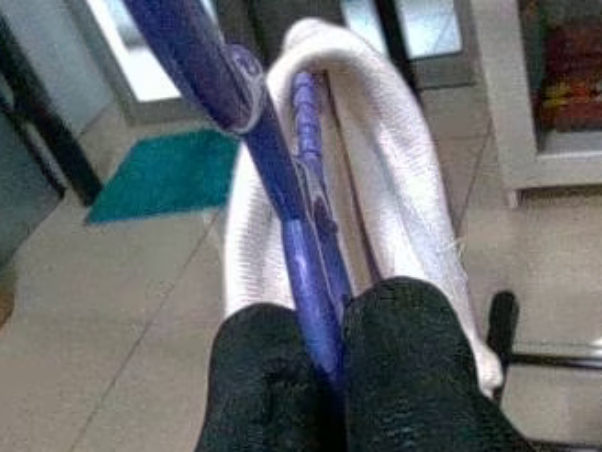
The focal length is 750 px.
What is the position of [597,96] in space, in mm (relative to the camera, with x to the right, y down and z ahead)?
(447, -194, 1138)

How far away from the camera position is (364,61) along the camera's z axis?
0.493 ft

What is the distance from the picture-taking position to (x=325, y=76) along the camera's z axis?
149 millimetres

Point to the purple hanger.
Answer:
[171, 15]

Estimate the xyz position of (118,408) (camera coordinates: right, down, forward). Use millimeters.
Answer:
(-271, 271, 1089)

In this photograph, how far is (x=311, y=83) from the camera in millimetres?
145

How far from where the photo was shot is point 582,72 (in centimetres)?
115.8

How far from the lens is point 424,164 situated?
0.162m

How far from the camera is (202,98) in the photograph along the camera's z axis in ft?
0.233

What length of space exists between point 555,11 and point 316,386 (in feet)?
3.773

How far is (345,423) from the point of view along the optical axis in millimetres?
73

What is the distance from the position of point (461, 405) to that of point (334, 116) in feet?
0.307

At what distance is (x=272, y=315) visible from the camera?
0.093 metres
